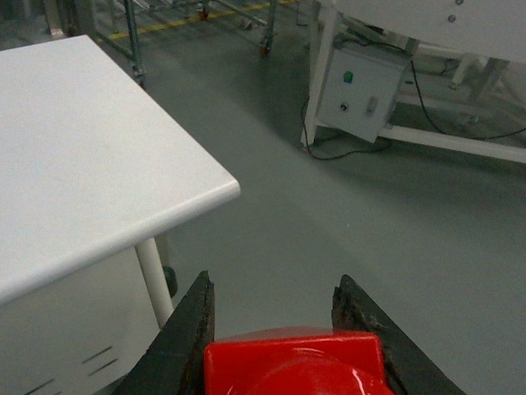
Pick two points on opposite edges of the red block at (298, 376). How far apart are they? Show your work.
Actual size ≈ 3.1 cm
Edge pixels: (204, 376), (385, 376)
Size in pixels = 385 - 204 = 181 px
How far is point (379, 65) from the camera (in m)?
1.397
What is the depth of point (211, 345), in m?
0.069
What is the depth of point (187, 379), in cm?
6.5
